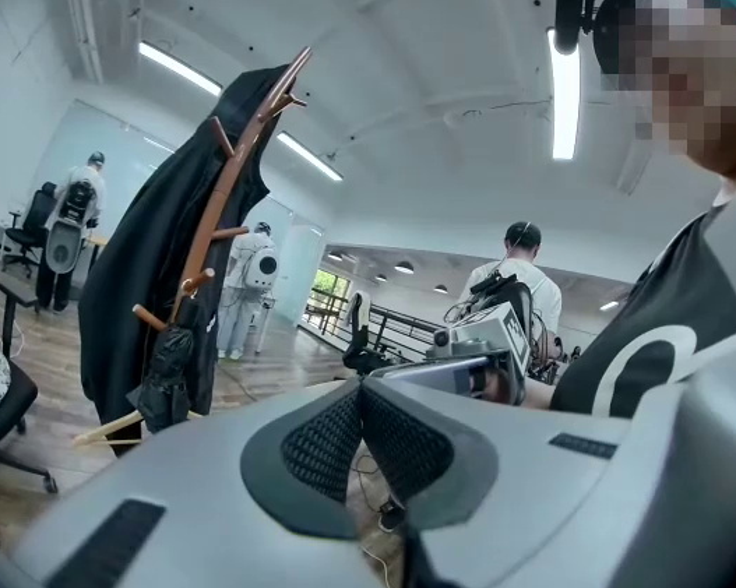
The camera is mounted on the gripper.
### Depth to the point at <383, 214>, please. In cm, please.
397.6 centimetres, roughly.

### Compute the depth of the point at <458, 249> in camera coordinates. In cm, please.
Roughly 317.4 centimetres.

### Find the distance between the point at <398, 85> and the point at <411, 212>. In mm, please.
Around 2085 millimetres, point to point.

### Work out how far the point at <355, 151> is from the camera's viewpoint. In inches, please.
Depth: 127.6 inches.

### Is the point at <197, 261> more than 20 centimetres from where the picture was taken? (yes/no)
Yes

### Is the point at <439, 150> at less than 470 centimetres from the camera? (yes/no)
Yes

